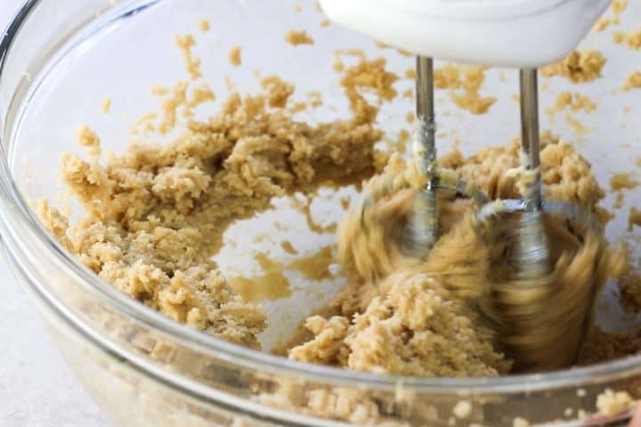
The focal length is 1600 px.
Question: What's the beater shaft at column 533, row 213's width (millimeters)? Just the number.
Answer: 8

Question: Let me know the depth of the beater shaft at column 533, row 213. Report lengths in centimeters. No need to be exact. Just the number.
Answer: 68

